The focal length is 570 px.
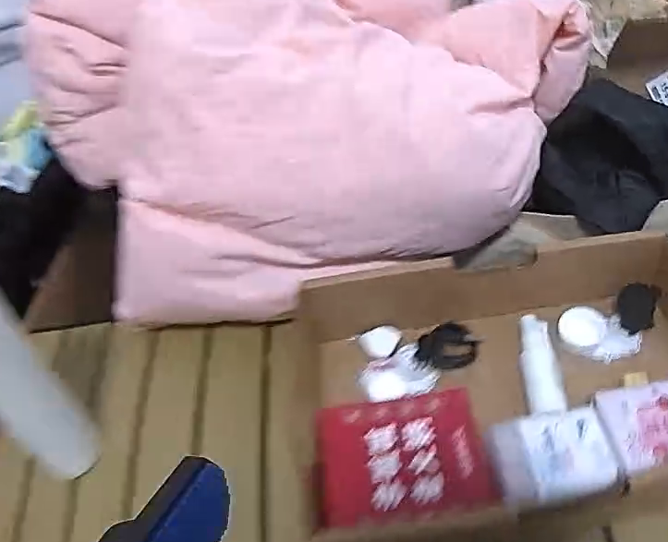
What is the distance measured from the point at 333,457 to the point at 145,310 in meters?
0.228

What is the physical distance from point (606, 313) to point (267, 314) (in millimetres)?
288

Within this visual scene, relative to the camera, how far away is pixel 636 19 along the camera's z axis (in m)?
0.469

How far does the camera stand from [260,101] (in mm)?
409

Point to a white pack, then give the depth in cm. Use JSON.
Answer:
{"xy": [552, 449], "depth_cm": 32.2}

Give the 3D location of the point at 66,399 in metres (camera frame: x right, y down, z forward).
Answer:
(-0.217, 0.096, 0.409)

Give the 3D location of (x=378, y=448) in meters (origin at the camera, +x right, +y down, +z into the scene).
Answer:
(0.027, 0.115, 0.359)

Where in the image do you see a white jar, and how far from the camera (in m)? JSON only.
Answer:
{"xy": [581, 329], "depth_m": 0.417}

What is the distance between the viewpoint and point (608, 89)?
47.2cm

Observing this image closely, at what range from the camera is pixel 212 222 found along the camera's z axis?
0.442 meters

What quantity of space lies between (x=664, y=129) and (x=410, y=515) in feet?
1.320

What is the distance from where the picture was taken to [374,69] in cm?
43.5

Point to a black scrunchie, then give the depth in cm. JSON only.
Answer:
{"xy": [637, 306], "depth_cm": 41.5}

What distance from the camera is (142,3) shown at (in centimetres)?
42.0

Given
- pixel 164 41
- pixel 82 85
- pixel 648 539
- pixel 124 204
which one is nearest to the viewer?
pixel 648 539

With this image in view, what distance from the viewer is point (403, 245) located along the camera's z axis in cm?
45.4

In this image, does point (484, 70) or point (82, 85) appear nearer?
point (484, 70)

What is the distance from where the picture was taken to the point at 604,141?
0.485 metres

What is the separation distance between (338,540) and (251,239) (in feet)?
0.803

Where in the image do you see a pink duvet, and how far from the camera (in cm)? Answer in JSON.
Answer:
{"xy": [293, 112], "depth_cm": 41.0}

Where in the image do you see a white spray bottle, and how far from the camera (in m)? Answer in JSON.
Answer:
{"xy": [540, 366], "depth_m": 0.390}

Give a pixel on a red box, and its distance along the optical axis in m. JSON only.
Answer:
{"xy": [399, 453], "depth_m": 0.355}
